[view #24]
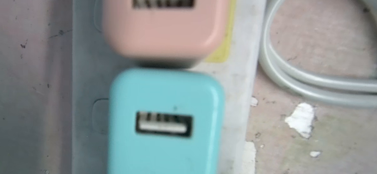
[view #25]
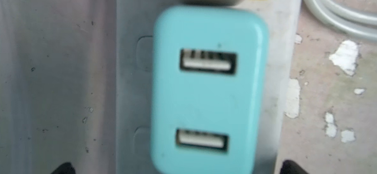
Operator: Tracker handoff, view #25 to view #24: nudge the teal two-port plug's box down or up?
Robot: Down.
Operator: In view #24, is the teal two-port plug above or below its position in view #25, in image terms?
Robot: Below.
